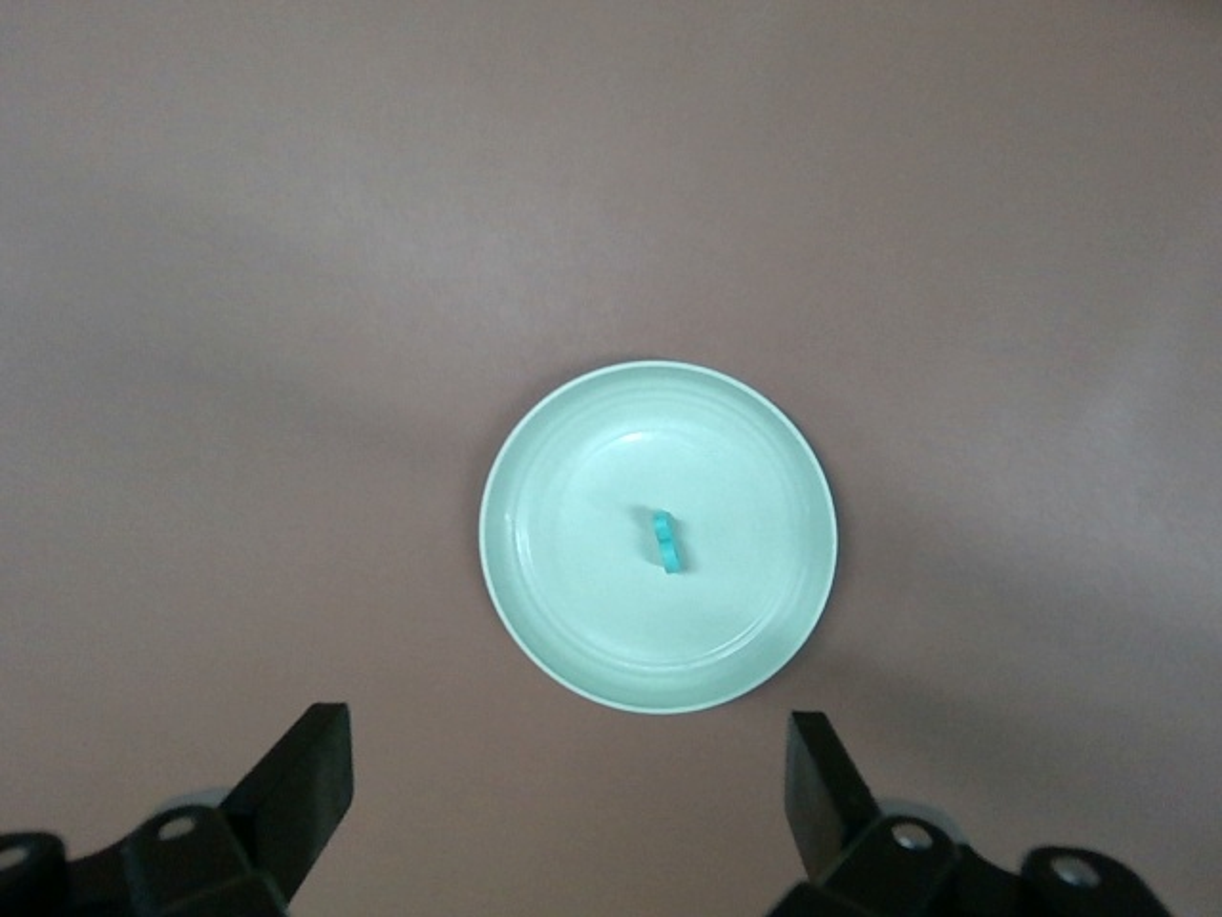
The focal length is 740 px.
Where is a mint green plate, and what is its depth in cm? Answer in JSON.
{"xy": [634, 440], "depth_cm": 43.2}
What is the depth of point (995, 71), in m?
0.40
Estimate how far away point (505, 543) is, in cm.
43.7
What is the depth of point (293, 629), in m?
0.47
